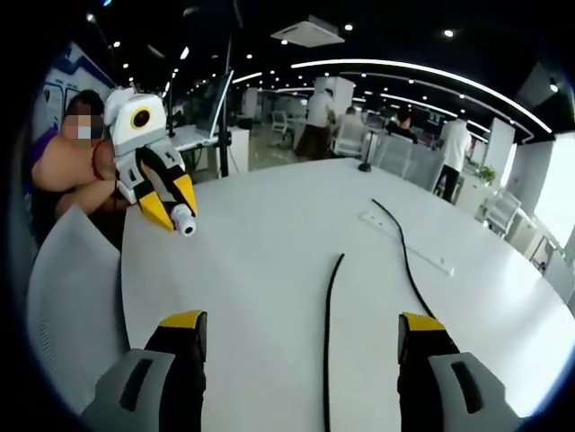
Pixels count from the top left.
<question>Which one is closer to the lens, the spot at 376,323 or the spot at 424,246, in this image?</question>
<answer>The spot at 376,323.</answer>
<question>How far does the camera sit from the spot at 298,122? (Unit: cm) Round it.</question>
<answer>417 centimeters.</answer>
<question>What is the depth value of the spot at 262,75? (Unit: cm) Round it.</question>
<answer>446 centimeters.</answer>
<question>am i right that the spot at 375,107 is further from camera than the spot at 188,206
Reply YES or NO.</question>
<answer>YES.</answer>
